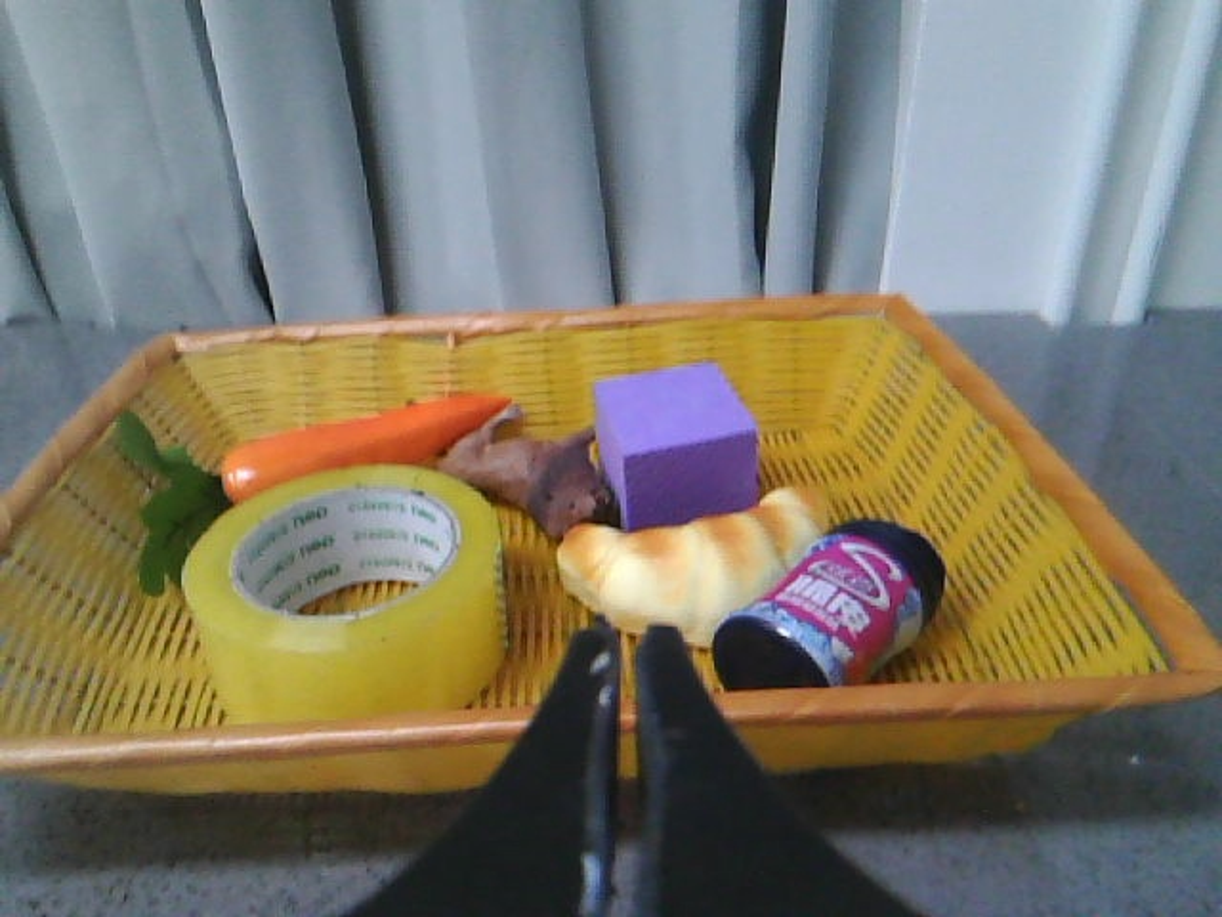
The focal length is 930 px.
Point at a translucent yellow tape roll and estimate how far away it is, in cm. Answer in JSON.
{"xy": [319, 533], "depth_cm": 37.7}
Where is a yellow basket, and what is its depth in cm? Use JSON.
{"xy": [1058, 625], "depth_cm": 31.0}
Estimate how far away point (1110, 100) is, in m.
0.57
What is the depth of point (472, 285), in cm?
66.2
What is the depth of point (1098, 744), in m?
0.32
